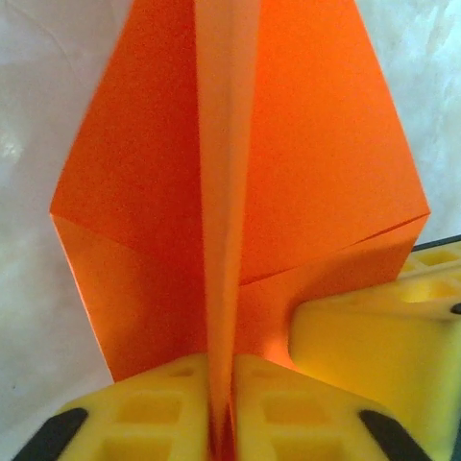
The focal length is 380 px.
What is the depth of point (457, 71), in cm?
19.2
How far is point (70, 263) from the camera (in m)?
0.086
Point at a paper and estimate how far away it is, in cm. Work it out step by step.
Pixel: (179, 239)
Endpoints: (71, 263), (405, 141)
Size in pixels = √((405 - 71)² + (263 - 141)²) = 356 px
Physical size ≈ 8.4 cm
Depth = focal length × physical size / size in pixels = 380 × 8.4 / 356 = 9.0 cm
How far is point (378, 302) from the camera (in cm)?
8.2
